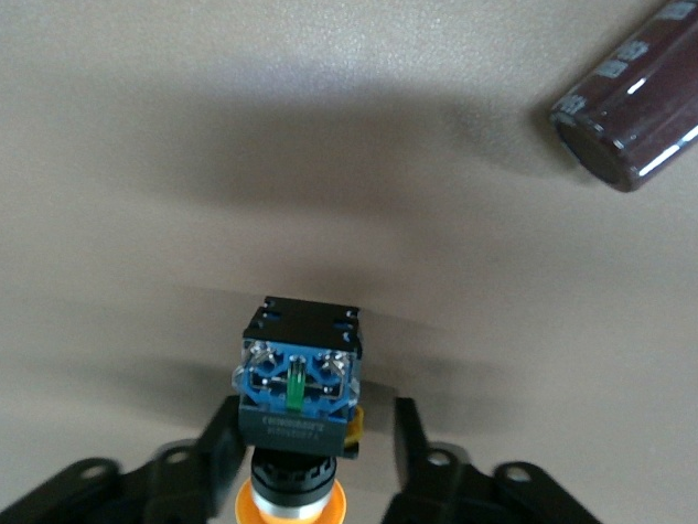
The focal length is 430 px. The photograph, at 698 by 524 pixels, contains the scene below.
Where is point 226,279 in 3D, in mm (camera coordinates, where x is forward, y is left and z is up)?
(141, 40, -6)

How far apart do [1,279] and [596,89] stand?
0.189m

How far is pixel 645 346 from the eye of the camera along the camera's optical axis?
0.467 ft

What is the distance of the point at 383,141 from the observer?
0.124m

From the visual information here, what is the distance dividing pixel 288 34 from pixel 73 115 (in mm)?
68

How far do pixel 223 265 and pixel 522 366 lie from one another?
0.108m

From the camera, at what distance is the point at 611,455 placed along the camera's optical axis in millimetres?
159

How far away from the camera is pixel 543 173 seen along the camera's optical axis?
0.124 metres

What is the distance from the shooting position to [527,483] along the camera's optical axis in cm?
10.1

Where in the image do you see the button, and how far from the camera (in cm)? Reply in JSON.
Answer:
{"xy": [296, 407], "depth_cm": 12.5}

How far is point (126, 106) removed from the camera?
0.124 metres

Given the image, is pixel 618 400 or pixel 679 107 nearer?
pixel 679 107

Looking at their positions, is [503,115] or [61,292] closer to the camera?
[503,115]

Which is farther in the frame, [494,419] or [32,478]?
[32,478]

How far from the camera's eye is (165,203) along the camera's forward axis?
13.3 cm

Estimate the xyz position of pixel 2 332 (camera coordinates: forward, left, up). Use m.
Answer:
(0.153, 0.125, -0.025)

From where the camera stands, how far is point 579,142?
0.356 ft

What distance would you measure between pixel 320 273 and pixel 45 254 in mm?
92
